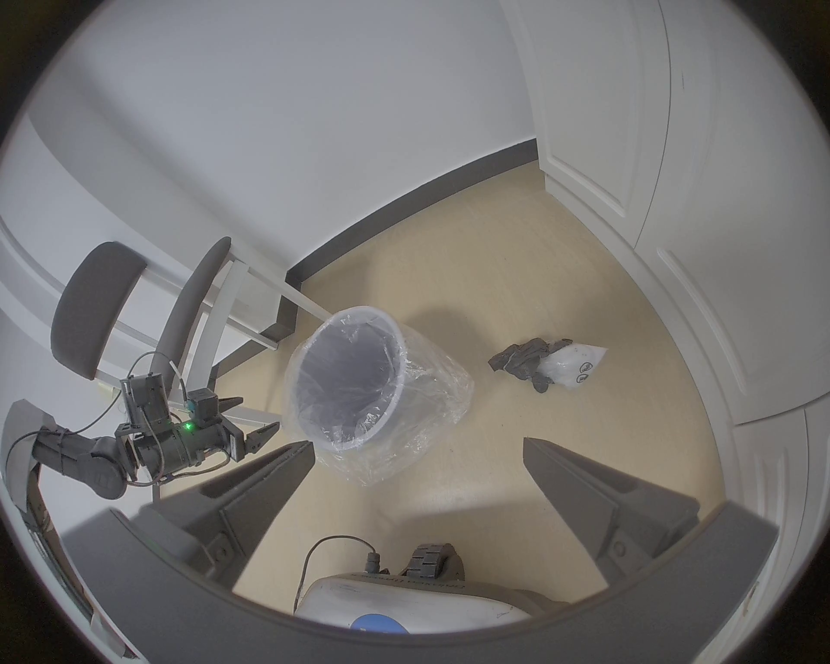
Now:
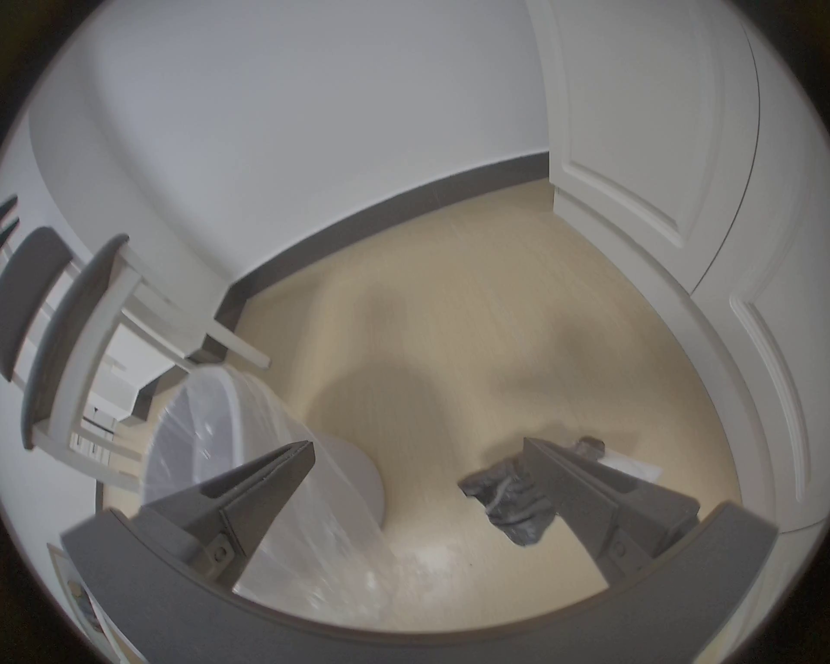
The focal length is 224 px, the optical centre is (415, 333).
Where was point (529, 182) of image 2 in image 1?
[525, 164]
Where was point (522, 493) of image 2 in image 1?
[521, 355]
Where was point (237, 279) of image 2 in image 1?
[293, 266]
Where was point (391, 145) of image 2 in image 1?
[413, 148]
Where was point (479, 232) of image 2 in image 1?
[489, 211]
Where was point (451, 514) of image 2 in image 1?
[486, 392]
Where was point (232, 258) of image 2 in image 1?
[288, 248]
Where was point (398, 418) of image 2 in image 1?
[447, 341]
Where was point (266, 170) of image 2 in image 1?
[315, 177]
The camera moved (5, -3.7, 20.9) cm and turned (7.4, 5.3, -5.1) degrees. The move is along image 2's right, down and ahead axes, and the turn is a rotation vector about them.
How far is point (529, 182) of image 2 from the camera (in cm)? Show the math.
Same point in image 1: (525, 164)
Lens distortion: too large to triangulate
Estimated depth: about 60.4 cm
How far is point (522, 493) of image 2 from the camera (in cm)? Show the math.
Same point in image 1: (521, 355)
Lens distortion: too large to triangulate
Estimated depth: about 15.4 cm
